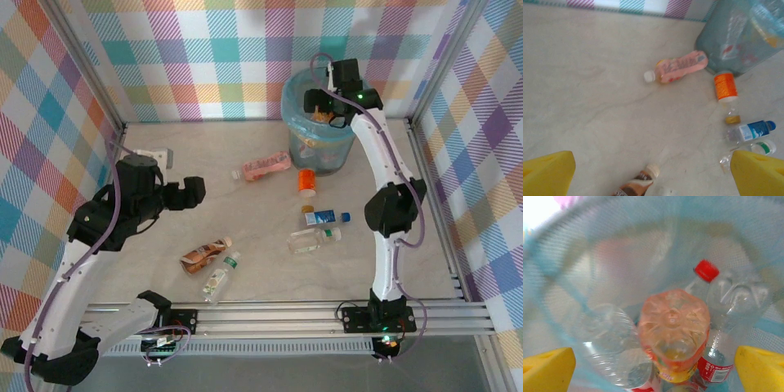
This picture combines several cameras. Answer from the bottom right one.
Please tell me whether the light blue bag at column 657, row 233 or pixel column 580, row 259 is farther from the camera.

The light blue bag at column 657, row 233

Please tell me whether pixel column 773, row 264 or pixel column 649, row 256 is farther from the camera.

Pixel column 649, row 256

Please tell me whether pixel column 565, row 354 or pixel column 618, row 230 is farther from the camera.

Pixel column 618, row 230

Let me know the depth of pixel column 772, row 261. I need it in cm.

14.7cm

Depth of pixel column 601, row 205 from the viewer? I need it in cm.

13.8cm

